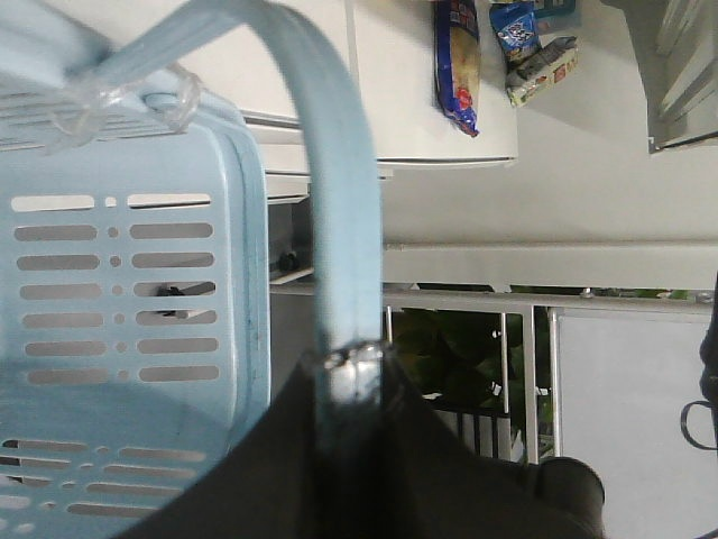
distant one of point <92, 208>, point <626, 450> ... Point <626, 450>
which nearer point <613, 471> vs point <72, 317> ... Point <72, 317>
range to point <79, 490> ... 28.2 cm
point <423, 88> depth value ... 71.0 cm
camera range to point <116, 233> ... 29.0 cm
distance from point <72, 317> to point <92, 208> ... 5.9 cm
